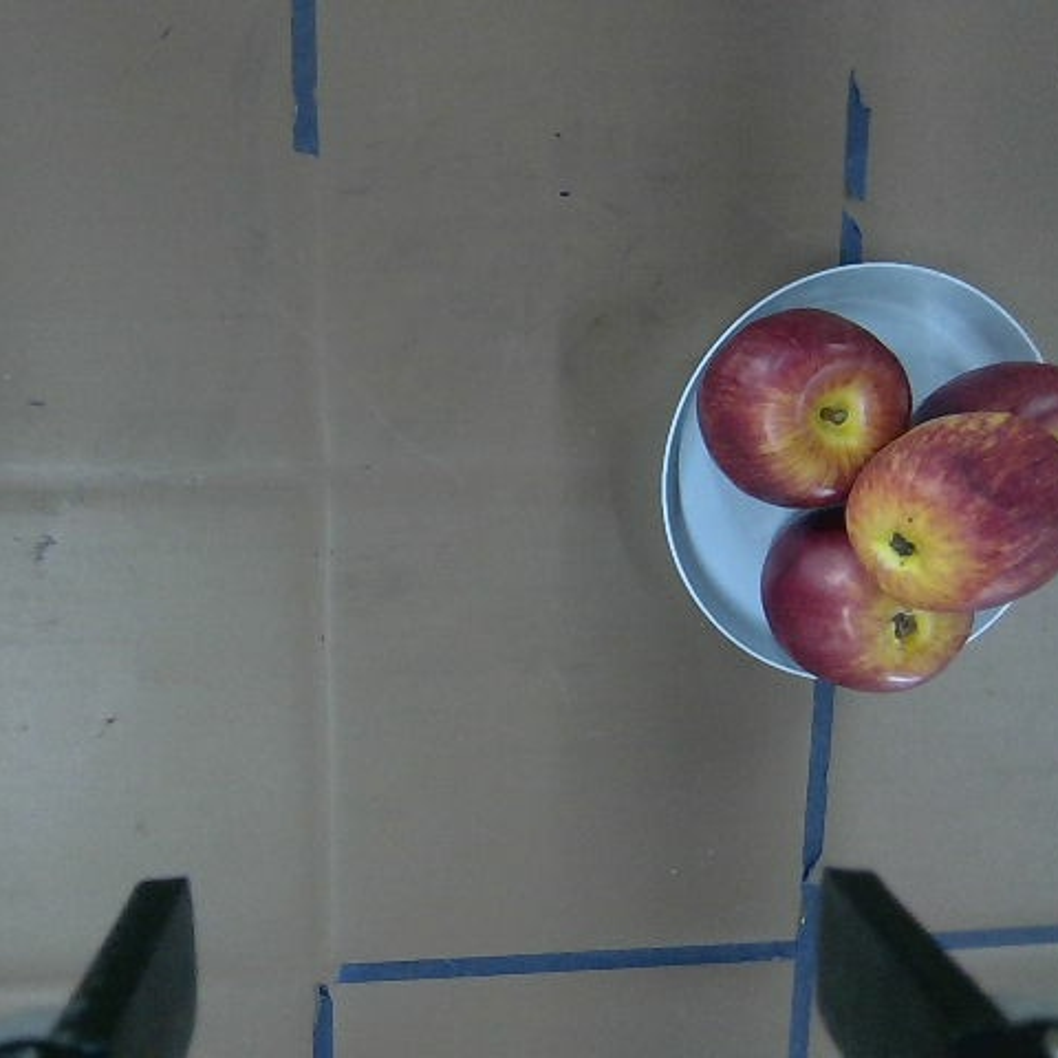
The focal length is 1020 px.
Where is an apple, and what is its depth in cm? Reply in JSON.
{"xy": [970, 508], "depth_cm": 34.7}
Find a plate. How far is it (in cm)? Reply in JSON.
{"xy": [944, 329], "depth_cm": 45.0}
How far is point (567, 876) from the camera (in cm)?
48.0
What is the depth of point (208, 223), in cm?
41.9
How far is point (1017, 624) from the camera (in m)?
0.480
